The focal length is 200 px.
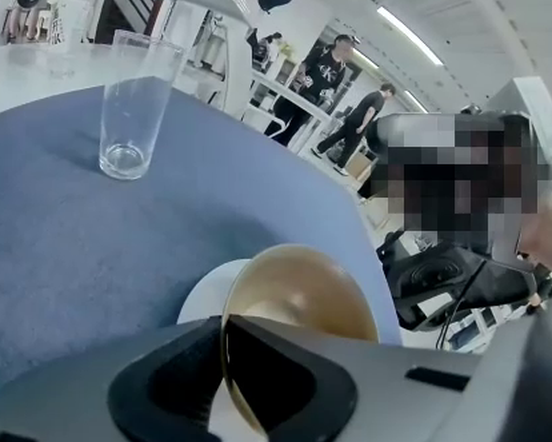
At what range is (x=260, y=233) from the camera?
230 millimetres

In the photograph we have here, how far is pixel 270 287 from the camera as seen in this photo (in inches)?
5.77

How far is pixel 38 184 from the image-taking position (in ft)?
0.301

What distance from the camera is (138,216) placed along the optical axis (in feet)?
0.474

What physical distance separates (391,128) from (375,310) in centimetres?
23.2

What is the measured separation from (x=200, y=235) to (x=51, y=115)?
0.257 m

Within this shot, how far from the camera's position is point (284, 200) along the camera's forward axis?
0.318 meters

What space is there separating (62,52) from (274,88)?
5.463ft

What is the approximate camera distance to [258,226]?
23.6cm

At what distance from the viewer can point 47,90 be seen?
0.492 ft

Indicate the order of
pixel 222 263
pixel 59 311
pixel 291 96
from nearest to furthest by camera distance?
pixel 59 311 → pixel 222 263 → pixel 291 96

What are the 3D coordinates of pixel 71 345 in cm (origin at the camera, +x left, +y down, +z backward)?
(10.7, 7.3, -6.4)

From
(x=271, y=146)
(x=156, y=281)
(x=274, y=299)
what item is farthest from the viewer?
(x=271, y=146)

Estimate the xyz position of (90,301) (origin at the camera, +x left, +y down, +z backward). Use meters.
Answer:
(0.110, 0.052, -0.085)

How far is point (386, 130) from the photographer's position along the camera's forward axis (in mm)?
141

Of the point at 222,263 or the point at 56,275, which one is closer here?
the point at 56,275

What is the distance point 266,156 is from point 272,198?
0.139m

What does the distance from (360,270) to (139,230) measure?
1.009 ft

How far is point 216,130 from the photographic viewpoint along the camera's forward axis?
359 mm

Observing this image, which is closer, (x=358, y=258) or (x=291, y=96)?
(x=358, y=258)

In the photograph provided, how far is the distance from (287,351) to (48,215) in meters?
0.182

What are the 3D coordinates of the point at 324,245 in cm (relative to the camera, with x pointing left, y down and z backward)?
(-7.1, 3.5, -30.0)

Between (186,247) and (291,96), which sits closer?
(186,247)
